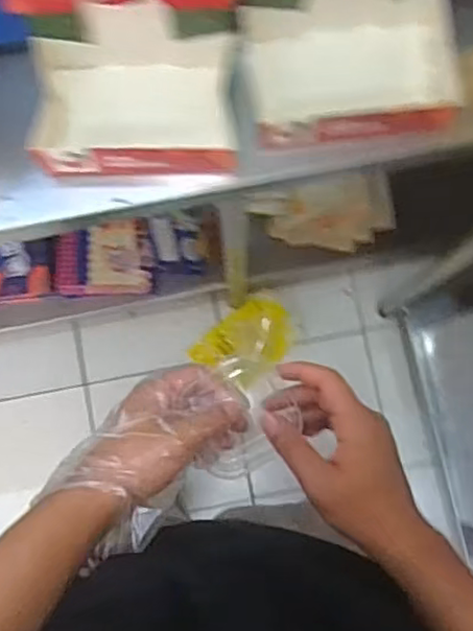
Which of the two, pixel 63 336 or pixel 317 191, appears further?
pixel 63 336

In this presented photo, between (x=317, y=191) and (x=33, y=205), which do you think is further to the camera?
(x=317, y=191)

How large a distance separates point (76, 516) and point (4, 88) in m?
0.383

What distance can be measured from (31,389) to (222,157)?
3.185 feet

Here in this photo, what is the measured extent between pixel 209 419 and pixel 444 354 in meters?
0.878

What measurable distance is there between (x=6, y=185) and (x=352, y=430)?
409mm

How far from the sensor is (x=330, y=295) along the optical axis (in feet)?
4.669

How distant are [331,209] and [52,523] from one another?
908mm

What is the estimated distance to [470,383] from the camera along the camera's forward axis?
3.629 feet

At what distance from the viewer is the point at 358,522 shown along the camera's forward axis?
43.2cm

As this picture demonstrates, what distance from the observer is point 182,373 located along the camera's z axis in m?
0.492

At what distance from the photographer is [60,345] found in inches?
55.93

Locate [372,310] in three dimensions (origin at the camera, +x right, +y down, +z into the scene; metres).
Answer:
(0.289, -0.009, 1.426)

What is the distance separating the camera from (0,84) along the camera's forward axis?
59.0 centimetres

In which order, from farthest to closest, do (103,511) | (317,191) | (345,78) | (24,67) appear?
1. (317,191)
2. (345,78)
3. (24,67)
4. (103,511)

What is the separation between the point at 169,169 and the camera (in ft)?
2.020

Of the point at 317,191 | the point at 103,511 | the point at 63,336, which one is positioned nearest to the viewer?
the point at 103,511

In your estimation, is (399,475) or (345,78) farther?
(345,78)

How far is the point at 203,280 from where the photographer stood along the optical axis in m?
1.462

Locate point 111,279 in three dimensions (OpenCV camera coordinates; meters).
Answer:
(-0.228, -0.065, 1.229)

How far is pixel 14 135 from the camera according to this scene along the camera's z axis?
61.8 centimetres

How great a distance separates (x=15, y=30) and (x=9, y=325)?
79.2cm

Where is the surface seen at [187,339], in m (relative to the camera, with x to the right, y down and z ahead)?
(-0.104, 0.051, 1.433)
